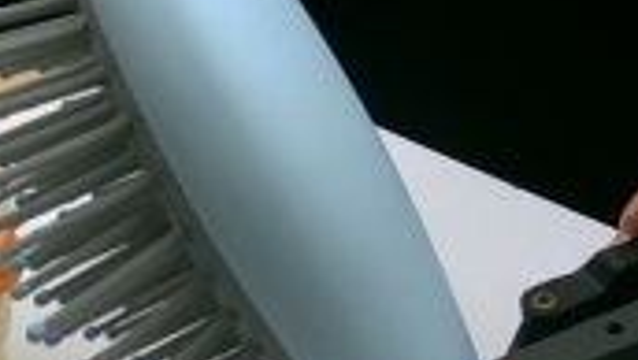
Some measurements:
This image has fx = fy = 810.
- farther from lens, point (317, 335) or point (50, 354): point (50, 354)
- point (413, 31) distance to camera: 47 inches
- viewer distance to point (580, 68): 44 inches
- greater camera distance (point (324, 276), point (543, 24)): point (543, 24)
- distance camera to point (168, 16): 3 inches
